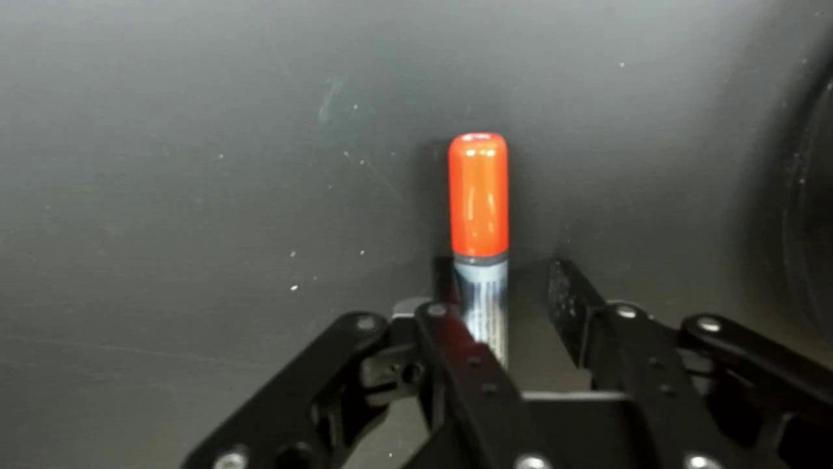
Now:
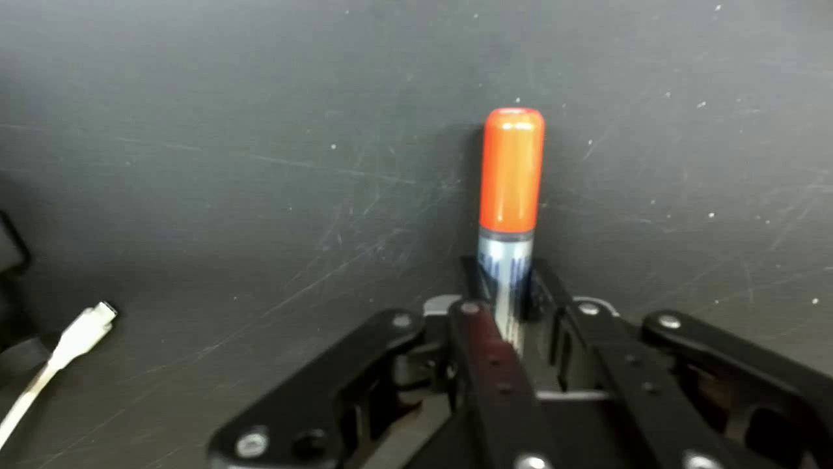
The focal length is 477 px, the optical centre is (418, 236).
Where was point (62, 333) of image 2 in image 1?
out of view
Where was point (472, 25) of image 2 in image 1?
hidden
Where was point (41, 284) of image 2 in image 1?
out of view
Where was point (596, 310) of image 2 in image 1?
on the gripper
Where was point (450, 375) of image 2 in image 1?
on the gripper
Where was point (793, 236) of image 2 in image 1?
out of view
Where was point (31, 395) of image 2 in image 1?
out of view
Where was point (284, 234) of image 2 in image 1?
out of view
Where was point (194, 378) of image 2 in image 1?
out of view
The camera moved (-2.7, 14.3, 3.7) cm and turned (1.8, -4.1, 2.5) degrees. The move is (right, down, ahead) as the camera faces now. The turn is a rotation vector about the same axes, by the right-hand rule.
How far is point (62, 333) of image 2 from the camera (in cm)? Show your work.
Match in image 1: out of view, so can't triangulate
Depth: about 19.6 cm
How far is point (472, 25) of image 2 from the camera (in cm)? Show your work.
Match in image 1: hidden, so can't triangulate
Depth: about 15.3 cm
